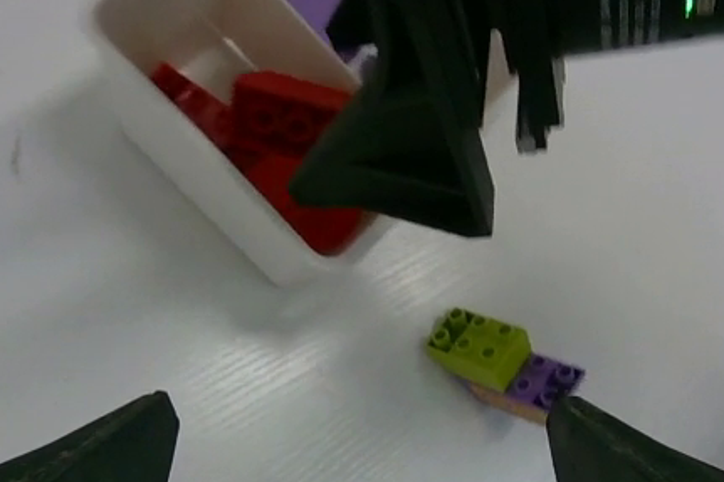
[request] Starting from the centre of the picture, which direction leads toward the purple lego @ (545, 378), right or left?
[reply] right
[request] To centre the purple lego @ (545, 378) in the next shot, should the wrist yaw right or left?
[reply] right
